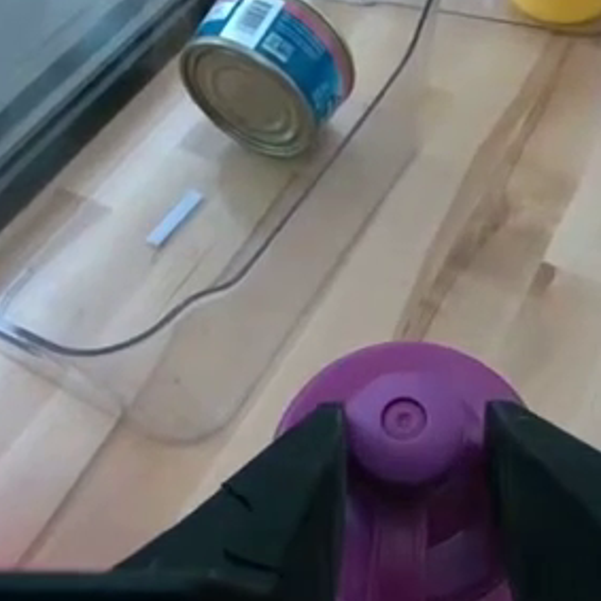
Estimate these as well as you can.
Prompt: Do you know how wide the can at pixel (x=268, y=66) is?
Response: 0.076 m

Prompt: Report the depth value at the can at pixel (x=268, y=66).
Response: 0.326 m

